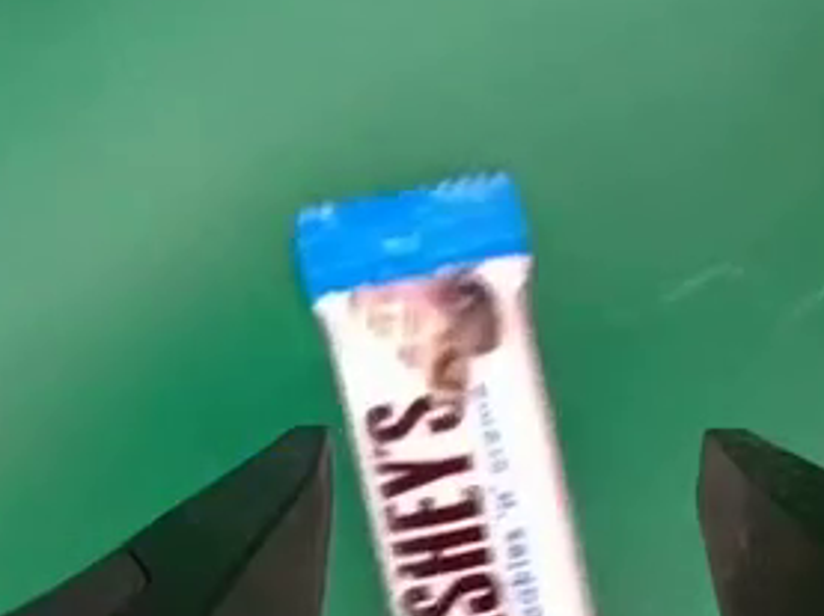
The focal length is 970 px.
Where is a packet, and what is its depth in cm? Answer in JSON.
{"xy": [412, 257], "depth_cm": 13.7}
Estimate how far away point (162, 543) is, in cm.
7.5
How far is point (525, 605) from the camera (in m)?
0.138
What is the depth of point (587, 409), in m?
0.150
